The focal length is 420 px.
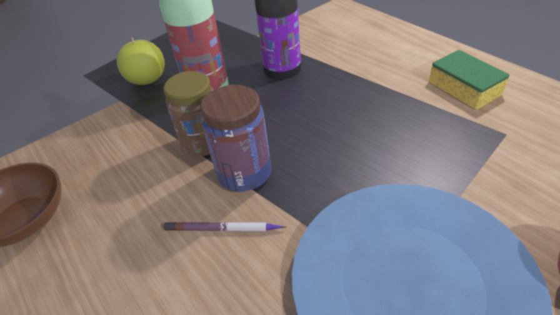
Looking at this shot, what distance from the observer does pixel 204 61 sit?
1.947ft

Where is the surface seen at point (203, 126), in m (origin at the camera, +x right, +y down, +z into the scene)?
(-0.082, -0.033, 0.446)

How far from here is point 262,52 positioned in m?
0.645

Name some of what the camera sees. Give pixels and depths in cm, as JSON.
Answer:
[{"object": "sponge", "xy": [468, 79], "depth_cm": 56.4}, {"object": "jar", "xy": [236, 137], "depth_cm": 43.3}, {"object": "pen", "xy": [220, 226], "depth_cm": 45.7}]

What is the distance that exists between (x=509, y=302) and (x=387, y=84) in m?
0.357

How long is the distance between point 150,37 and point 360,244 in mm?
2650

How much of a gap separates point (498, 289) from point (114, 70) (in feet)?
2.152

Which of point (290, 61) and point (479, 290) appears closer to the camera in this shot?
point (479, 290)

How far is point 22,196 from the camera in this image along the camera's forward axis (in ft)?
1.702

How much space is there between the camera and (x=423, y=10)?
268.3 centimetres

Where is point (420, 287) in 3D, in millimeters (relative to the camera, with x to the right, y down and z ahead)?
(133, 123, 392)

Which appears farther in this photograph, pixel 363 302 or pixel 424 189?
pixel 424 189

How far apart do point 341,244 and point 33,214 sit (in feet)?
1.205

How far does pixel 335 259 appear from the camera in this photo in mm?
417

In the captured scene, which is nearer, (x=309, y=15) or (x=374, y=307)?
(x=374, y=307)

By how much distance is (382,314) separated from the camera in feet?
1.237

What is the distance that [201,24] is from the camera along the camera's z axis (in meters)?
0.558

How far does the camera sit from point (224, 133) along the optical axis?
43.2cm
